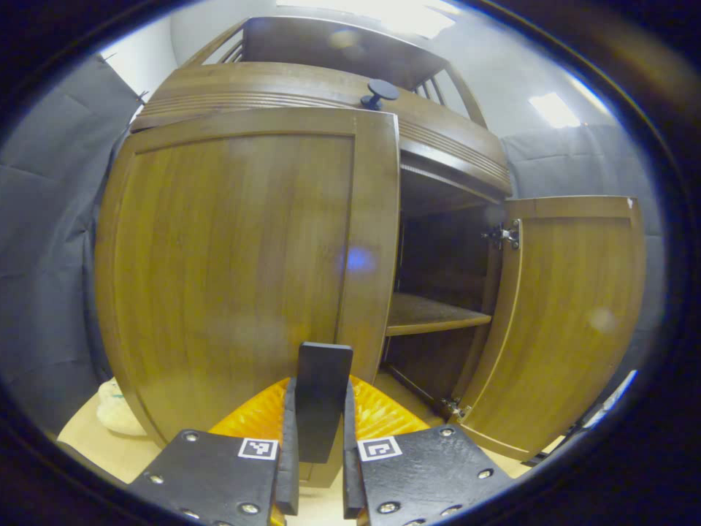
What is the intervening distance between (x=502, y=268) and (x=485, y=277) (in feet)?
0.160

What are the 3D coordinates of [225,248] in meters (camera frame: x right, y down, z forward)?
(-0.086, -0.012, 0.144)

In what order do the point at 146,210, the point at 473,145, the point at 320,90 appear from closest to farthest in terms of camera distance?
the point at 146,210
the point at 320,90
the point at 473,145

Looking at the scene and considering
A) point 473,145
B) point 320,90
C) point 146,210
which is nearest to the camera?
point 146,210

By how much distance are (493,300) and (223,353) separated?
0.449 meters

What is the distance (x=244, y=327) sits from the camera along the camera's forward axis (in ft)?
0.483

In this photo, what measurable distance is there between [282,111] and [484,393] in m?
0.580

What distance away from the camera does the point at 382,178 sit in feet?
0.505

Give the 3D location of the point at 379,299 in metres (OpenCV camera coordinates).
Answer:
(0.020, 0.028, 0.154)

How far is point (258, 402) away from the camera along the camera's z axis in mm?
98

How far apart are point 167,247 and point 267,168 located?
0.104m

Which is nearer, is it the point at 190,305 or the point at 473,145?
the point at 190,305

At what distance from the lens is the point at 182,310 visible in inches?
5.66

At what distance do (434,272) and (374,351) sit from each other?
0.471 metres

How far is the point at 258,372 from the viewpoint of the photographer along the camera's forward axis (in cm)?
14.9

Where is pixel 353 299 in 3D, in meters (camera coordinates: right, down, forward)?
(0.003, 0.027, 0.153)

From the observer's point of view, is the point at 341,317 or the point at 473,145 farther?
the point at 473,145

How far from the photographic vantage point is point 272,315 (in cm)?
14.9

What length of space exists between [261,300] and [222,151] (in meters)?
0.134

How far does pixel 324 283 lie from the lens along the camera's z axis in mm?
152

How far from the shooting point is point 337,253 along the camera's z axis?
0.502 ft

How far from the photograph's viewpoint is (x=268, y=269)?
5.82 inches

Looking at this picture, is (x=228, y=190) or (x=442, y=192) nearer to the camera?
(x=228, y=190)
